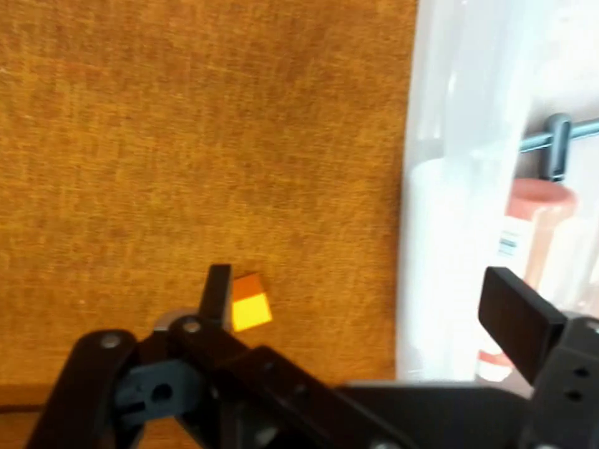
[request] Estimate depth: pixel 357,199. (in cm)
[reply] 31.8 centimeters.
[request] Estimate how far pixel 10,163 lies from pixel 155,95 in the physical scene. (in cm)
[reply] 9.1 centimeters.
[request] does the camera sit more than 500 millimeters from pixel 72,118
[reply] No.
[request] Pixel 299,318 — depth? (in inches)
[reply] 13.8 inches.
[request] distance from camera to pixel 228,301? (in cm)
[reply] 13.3 centimeters.
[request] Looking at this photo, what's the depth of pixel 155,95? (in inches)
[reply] 10.2 inches.
